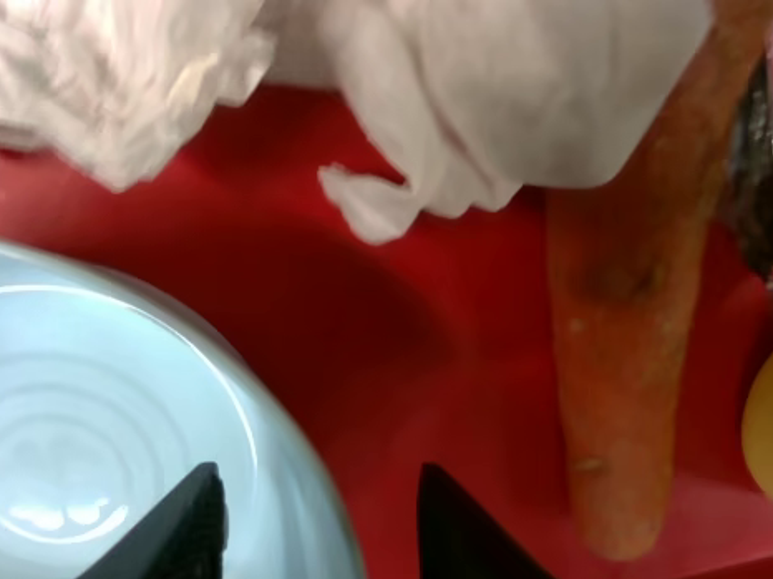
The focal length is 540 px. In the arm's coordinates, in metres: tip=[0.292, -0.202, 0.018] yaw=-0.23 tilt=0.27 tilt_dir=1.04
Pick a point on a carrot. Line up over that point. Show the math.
Carrot: pixel (627, 226)
Spot straight below the gripper: (312, 439)
Gap right in the image ≈ 0.051 m
Gap up in the image ≈ 0.047 m
Image right, in the arm's axes = (cos(yaw), sin(yaw)) = (cos(-0.23), sin(-0.23)) = (0.974, -0.228)
Image up, in the arm's axes = (-sin(yaw), cos(yaw)) = (0.228, 0.974)
Move = gap right × image right + gap up × image up = 0.051 × (0.974, -0.228) + 0.047 × (0.228, 0.974) = (0.060, 0.034) m
New position = tip + move = (0.292, -0.202) + (0.060, 0.034) = (0.352, -0.168) m
Distance to move = √(0.060² + 0.034²) = 0.069 m
Already lined up (within 0.02 m)? 0.069 ≥ 0.02, so no
